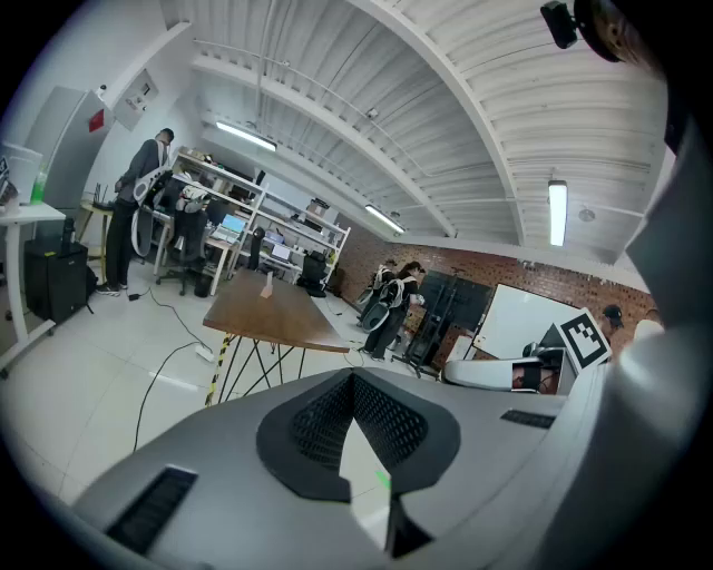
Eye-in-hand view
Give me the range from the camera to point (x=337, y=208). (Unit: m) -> roughly 4.303 m
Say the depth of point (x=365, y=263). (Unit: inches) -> roughly 234.1 in
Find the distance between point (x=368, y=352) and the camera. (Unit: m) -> roughly 2.581 m
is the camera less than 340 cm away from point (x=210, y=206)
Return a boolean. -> true
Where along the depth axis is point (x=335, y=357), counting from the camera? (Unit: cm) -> roughly 203.8 cm
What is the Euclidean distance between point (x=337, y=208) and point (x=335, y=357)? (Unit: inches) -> roughly 147.0 in
